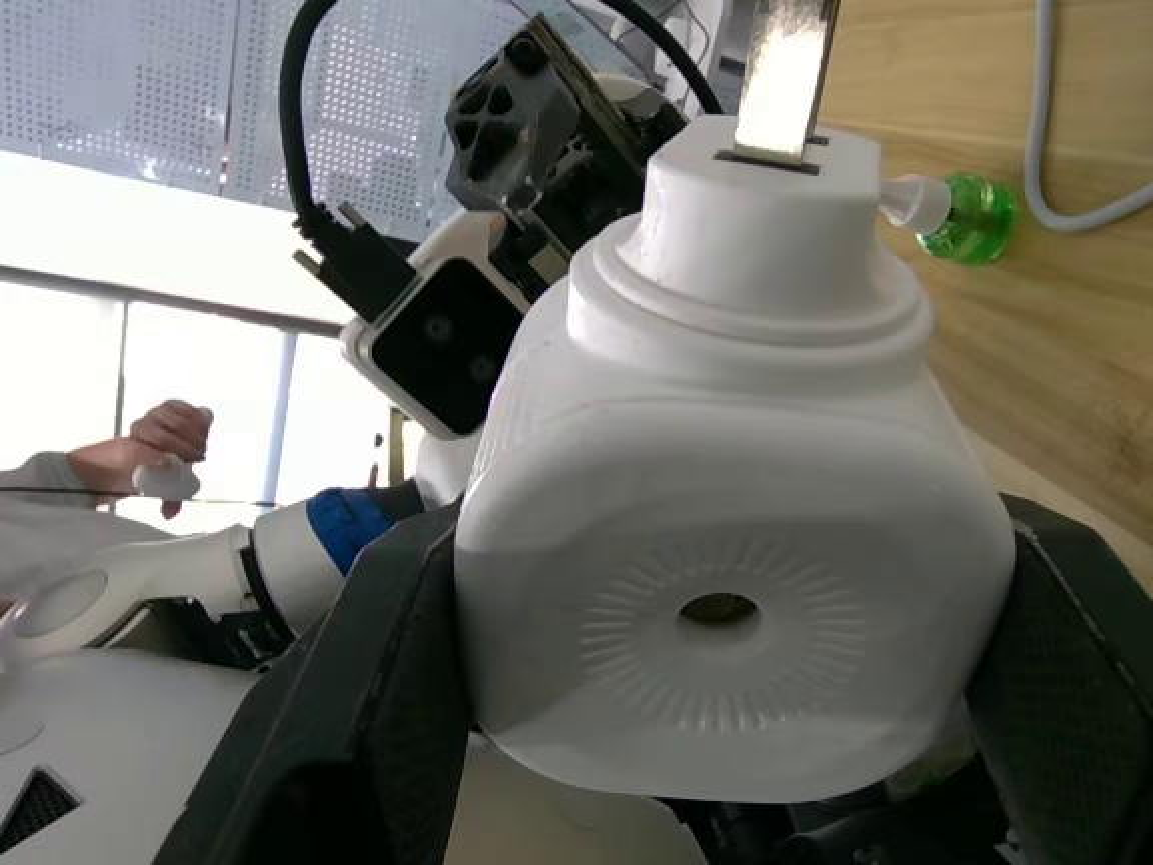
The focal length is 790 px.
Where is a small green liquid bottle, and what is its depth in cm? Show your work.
Position in the image: (975, 233)
Edges: (956, 262), (984, 178)
Span in pixels = √((984 - 956)² + (262 - 178)²) = 89 px
Actual span ≈ 4.3 cm
Distance from the camera = focal length × actual span / span in pixels = 790 × 4.3 / 89 = 38.2 cm
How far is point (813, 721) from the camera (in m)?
0.091
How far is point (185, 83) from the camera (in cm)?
111.8
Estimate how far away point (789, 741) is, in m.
0.093
